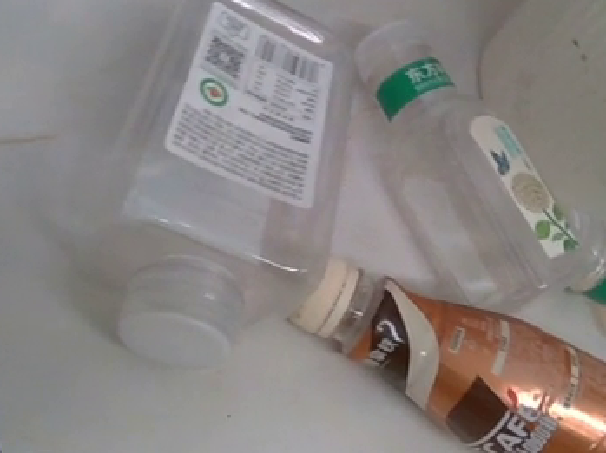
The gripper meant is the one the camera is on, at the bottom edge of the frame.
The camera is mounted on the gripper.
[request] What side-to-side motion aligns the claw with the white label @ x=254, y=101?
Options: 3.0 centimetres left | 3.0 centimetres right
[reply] 3.0 centimetres left
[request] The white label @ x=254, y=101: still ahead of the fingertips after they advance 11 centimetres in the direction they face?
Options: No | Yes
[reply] Yes
